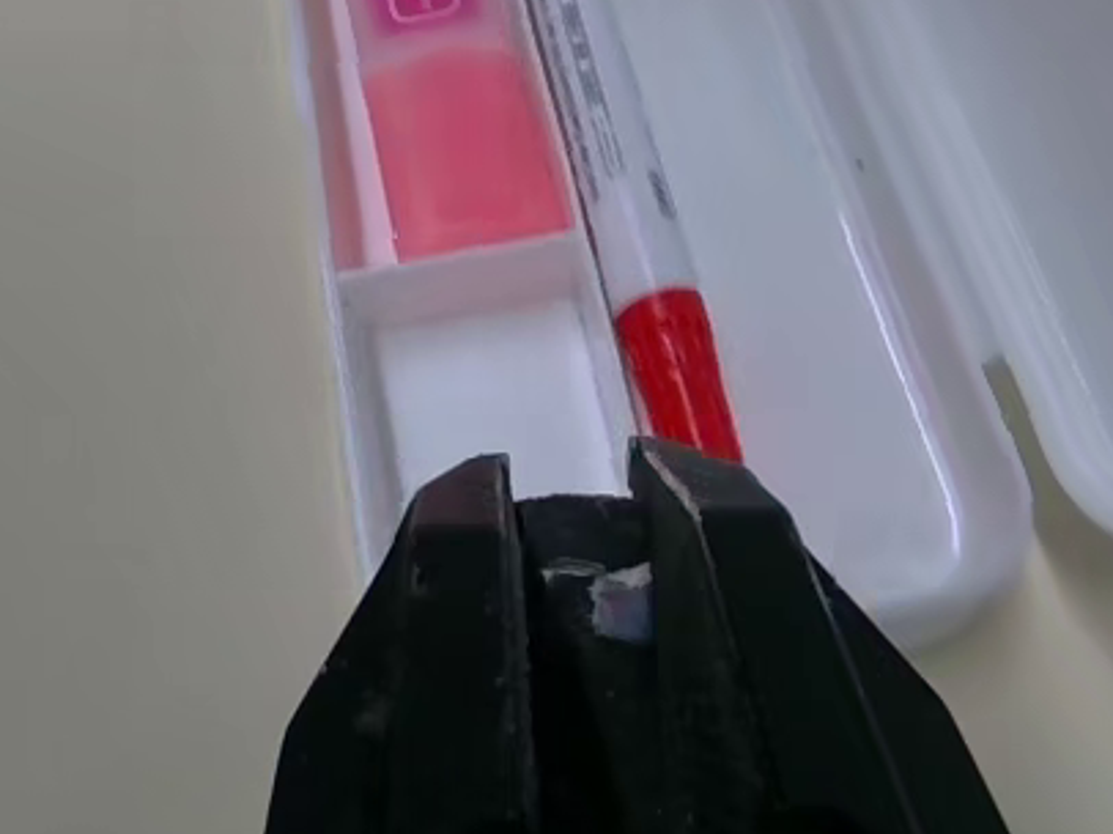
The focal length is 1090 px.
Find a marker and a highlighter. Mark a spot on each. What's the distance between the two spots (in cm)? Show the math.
Marker: at (588, 83), depth ≈ 17.5 cm
Highlighter: at (420, 67), depth ≈ 17.4 cm
Offset in the image plane ≈ 2.7 cm
Depth offset = 17.5 - 17.4 = 0.1 cm
Straight-line distance = sqrt(offset in the image plane^2 + depth offset^2) = sqrt(2.7^2 + 0.1^2) = 2.7 cm
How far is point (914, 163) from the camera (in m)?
0.17
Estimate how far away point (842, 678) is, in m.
0.07
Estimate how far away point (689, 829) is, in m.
0.07
